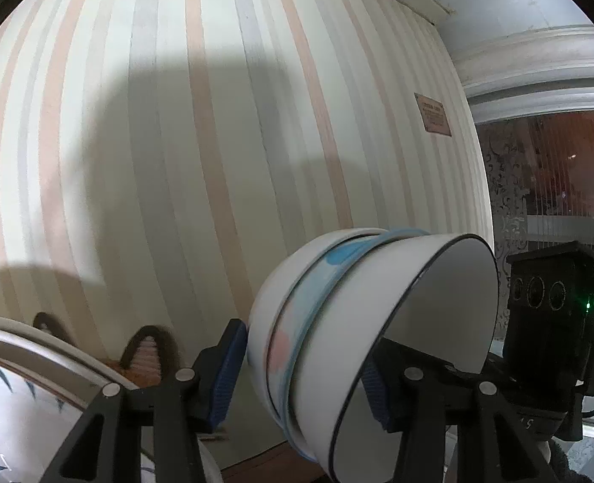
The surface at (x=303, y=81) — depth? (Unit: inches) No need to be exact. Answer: Roughly 6 in.
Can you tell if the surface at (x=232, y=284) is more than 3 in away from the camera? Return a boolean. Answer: True
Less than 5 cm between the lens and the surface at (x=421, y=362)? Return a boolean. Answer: False
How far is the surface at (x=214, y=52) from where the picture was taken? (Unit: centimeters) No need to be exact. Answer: I'd say 13 cm.
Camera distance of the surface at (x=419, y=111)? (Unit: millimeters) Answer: The camera is 237 mm from the surface at (x=419, y=111).
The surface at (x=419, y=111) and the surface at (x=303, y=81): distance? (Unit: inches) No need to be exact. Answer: approx 6 in
